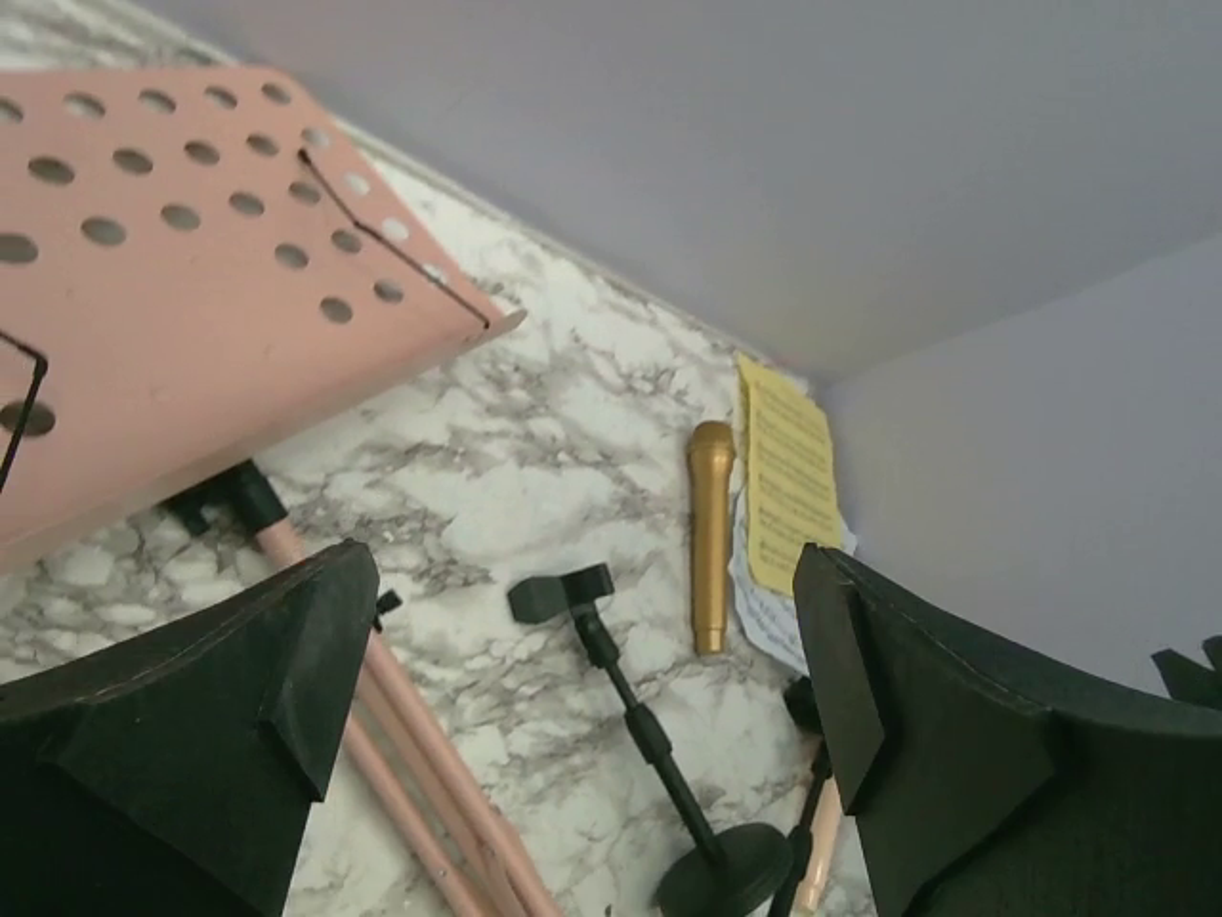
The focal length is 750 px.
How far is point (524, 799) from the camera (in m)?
0.52
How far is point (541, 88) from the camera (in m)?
0.57
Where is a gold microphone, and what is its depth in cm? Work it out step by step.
Position in the image: (711, 447)
Endpoints: (711, 423), (711, 652)
Apparent size = 652 - 423 = 229 px
Actual size: about 22.9 cm
Depth = focal length * actual size / apparent size = 750 * 22.9 / 229 = 75.0 cm
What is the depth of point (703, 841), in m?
0.56
